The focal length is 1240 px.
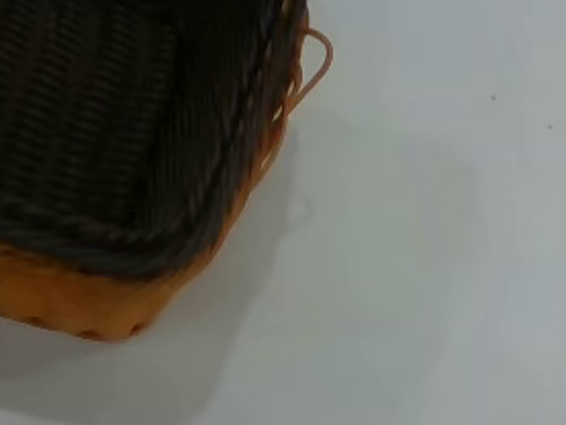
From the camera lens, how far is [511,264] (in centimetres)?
63.5

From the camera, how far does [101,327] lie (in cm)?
54.8

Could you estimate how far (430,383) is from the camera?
1.930 feet

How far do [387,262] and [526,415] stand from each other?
0.325 feet

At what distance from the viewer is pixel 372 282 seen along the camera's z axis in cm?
61.8

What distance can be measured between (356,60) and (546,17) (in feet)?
0.385

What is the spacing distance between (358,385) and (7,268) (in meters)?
0.178

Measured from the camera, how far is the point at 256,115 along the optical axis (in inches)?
20.40

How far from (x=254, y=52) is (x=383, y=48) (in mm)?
186

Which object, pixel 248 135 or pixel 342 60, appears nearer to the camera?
pixel 248 135

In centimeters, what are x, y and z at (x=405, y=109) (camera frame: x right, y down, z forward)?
(6.5, -5.5, 68.7)

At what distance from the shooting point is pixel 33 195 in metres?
0.596

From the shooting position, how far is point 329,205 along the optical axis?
25.30 inches

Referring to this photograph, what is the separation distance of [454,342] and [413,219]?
0.237 feet

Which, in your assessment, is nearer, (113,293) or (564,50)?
(113,293)

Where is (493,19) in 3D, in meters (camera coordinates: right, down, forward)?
(0.118, -0.110, 0.735)

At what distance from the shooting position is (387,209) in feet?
2.118

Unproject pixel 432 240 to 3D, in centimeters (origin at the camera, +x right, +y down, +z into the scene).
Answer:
(7.4, 1.4, 63.7)

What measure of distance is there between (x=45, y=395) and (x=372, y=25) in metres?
0.295

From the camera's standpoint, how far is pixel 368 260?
0.625 meters
